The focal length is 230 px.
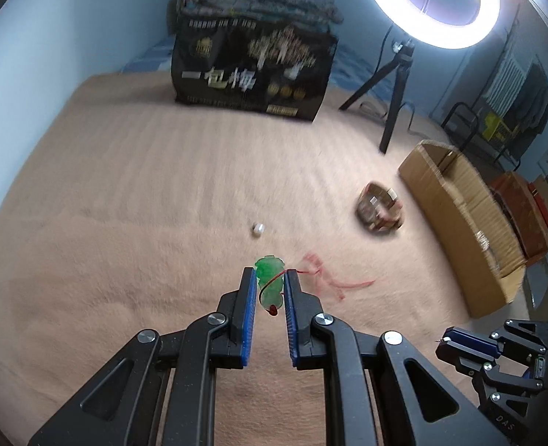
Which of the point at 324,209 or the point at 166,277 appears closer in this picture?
the point at 166,277

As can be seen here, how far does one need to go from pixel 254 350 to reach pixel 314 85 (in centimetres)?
33.7

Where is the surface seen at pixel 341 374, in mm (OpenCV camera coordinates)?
(20, 44, 54)

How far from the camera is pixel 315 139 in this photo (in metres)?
0.31

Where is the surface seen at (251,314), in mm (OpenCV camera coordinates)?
(-9, 37, 86)

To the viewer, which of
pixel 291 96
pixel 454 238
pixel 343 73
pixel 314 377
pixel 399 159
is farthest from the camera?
pixel 343 73

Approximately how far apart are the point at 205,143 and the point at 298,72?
0.564ft

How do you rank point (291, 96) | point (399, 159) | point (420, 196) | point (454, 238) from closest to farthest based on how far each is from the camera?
1. point (454, 238)
2. point (420, 196)
3. point (291, 96)
4. point (399, 159)

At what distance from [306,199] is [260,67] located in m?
0.21

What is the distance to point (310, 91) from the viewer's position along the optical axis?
0.29m

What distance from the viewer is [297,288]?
0.342ft

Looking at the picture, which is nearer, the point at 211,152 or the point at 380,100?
the point at 211,152

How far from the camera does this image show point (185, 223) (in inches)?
7.70

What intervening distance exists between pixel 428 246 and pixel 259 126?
284mm

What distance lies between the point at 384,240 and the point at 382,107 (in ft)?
1.39

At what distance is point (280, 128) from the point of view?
1.018ft

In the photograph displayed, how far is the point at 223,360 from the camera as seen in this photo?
0.07 meters

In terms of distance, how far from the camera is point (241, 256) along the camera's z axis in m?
0.19

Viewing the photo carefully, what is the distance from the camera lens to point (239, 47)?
0.813 feet

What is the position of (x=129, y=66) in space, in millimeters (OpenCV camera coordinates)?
(-409, -444, 429)

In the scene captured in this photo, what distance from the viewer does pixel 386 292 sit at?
0.20 meters

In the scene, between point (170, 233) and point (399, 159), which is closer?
point (170, 233)

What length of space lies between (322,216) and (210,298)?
0.449 ft
